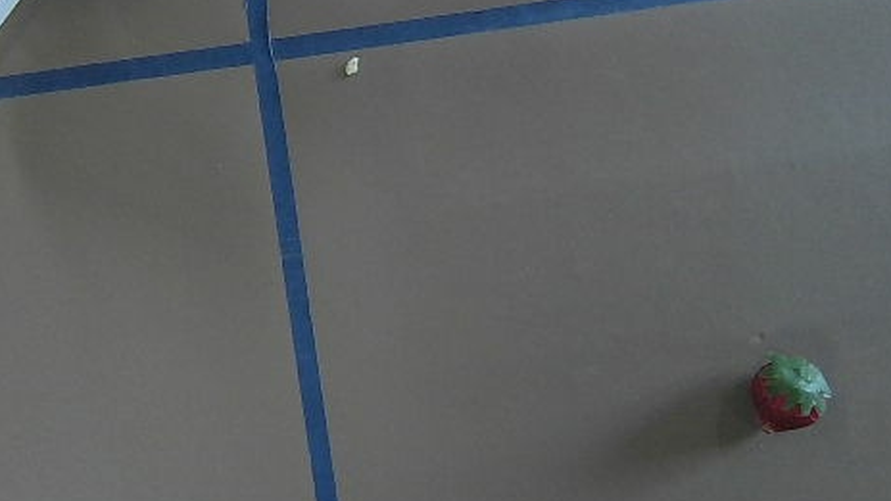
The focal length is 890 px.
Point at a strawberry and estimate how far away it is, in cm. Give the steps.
Location: (792, 394)
Edge pixels: (778, 354), (802, 427)
Apparent size = √((802 − 778)² + (427 − 354)²) = 77 px
True size ≈ 3.2 cm
Depth = focal length × true size / apparent size = 890 × 3.2 / 77 = 37.0 cm
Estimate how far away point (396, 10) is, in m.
0.398
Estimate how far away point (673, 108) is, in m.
0.400
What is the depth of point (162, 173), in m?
0.403
